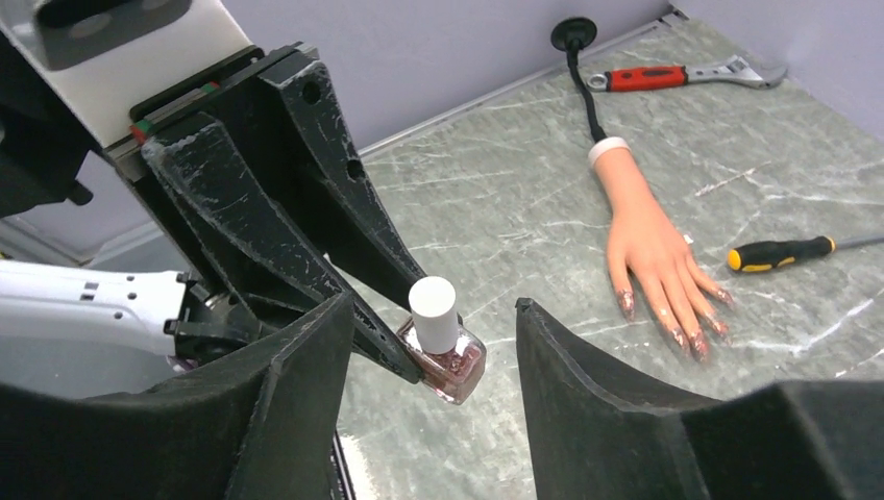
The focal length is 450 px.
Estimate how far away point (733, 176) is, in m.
0.541
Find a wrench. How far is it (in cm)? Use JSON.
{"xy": [750, 75], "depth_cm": 60.6}
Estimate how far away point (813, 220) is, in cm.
49.4
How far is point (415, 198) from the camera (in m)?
0.605
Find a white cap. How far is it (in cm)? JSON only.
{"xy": [431, 296], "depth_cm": 15.1}
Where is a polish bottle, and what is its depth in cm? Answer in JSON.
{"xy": [446, 349], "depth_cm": 16.9}
